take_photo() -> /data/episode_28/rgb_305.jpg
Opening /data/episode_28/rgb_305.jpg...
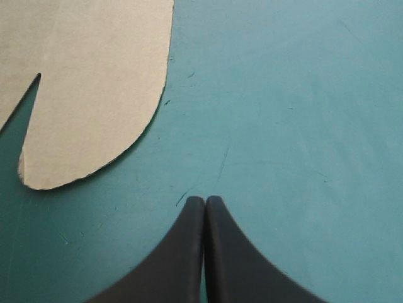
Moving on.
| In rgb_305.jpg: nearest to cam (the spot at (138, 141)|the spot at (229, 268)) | spot at (229, 268) |
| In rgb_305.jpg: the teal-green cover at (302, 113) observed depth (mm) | 256 |
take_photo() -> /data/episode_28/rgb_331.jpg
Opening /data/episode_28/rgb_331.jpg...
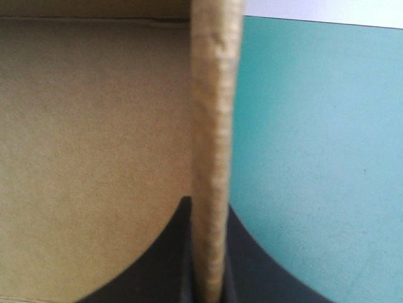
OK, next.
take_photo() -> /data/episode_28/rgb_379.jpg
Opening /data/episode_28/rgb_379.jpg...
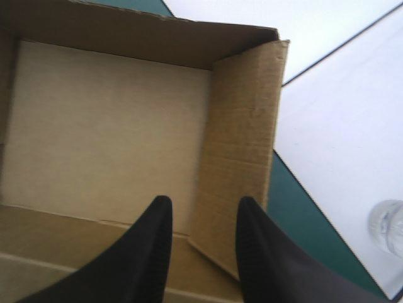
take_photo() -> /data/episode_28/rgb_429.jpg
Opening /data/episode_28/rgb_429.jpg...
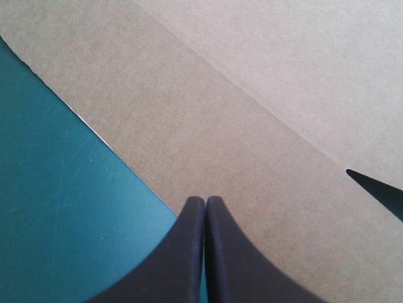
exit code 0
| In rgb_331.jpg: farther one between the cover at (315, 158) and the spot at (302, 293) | cover at (315, 158) |
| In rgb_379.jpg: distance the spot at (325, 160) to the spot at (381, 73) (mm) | 112 |
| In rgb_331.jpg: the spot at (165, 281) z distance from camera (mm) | 66 |
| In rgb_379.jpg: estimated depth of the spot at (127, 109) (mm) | 334 |
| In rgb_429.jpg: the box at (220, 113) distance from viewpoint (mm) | 247 |
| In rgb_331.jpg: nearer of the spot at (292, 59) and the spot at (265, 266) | spot at (265, 266) |
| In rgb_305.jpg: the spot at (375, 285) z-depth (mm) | 206 |
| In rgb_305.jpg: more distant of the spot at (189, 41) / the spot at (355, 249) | spot at (189, 41) |
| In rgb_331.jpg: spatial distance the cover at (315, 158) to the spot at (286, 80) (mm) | 127 |
